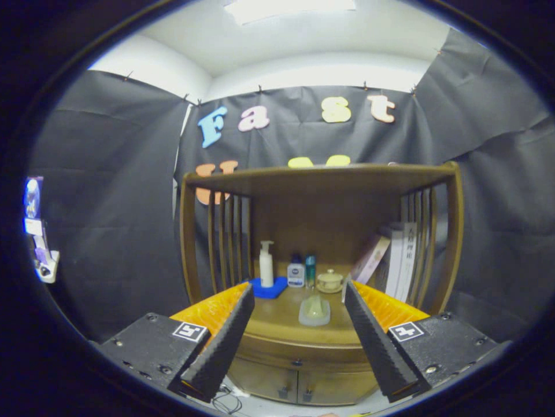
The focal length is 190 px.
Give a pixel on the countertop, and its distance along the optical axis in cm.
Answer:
(280, 315), 40.5 cm

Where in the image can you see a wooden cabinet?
(326, 359)

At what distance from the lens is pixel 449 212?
231 millimetres

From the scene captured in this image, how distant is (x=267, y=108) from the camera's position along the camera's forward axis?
1.141 m

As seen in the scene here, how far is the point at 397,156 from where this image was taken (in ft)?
2.925

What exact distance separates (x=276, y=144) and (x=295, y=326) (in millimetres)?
1047

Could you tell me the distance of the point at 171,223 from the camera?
1125 millimetres

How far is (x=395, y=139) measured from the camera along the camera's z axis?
0.898m

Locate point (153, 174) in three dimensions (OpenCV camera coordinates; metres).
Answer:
(-0.838, -0.259, 1.011)

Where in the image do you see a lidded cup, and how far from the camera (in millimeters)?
[329, 281], 524 millimeters

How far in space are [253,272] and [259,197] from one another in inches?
13.01

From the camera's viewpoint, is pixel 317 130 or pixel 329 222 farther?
pixel 317 130

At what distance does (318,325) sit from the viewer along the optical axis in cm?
34.1

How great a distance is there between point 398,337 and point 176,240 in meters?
1.357

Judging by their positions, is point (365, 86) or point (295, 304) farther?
point (365, 86)

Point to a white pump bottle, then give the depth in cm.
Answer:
(266,264), 59.8 cm

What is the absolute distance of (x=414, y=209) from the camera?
402 millimetres

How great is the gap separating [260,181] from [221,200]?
0.669 feet

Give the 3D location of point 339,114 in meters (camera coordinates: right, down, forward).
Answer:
(0.380, -0.707, 1.014)

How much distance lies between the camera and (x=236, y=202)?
0.647 m

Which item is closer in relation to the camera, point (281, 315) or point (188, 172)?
point (281, 315)
